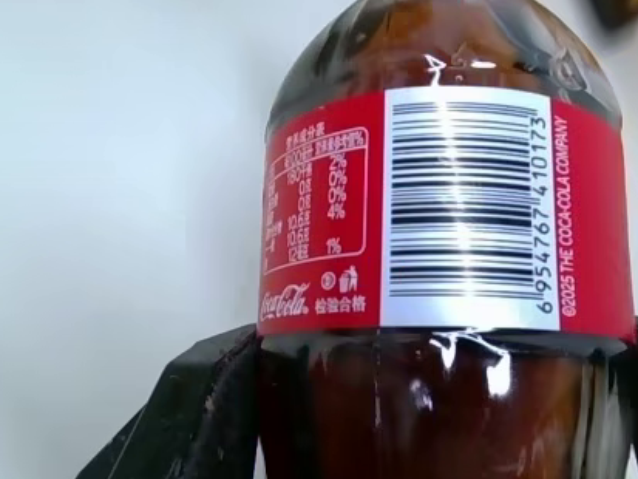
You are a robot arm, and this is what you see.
Operator: please estimate depth for point (614, 226)
Measure in cm.
Robot: approx. 8 cm
Operator: Give me the range from the camera to point (555, 37). Measure in cm.
Robot: approx. 9 cm
Operator: Estimate the distance from the camera to point (502, 138). Measure in cm.
Robot: approx. 7 cm
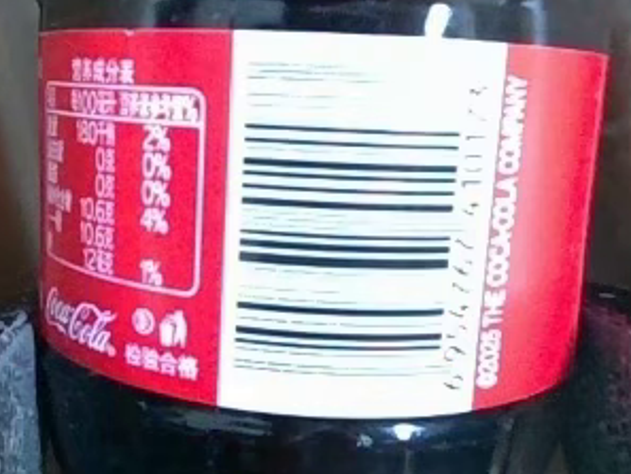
Operator: please estimate depth for point (517, 273)
Measure in cm.
Robot: approx. 7 cm
Operator: Give me the range from the camera to point (366, 56). Measure in cm.
Robot: approx. 6 cm
Operator: Estimate the distance from the camera to point (360, 241). Measure in cm.
Robot: approx. 7 cm
